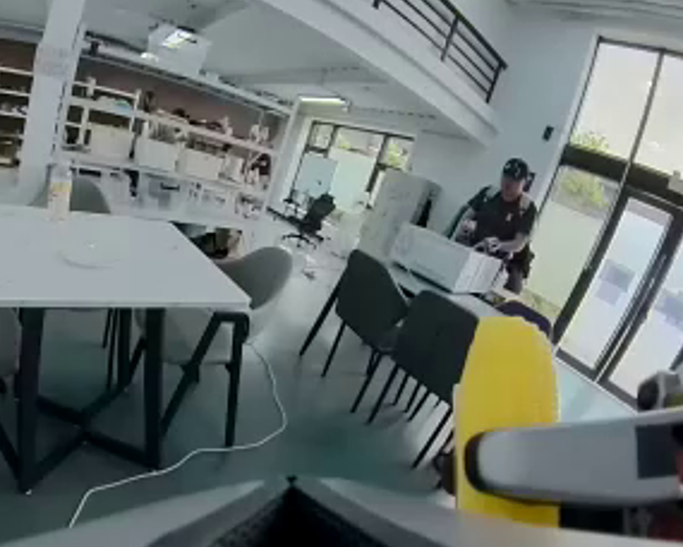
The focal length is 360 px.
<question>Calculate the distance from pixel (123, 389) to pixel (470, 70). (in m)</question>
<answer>5.60 m</answer>
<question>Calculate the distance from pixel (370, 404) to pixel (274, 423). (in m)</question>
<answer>0.66 m</answer>
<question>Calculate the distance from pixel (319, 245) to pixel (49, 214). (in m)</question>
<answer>5.40 m</answer>
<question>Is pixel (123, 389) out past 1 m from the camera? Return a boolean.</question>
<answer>true</answer>
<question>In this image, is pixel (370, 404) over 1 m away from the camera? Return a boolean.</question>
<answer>true</answer>
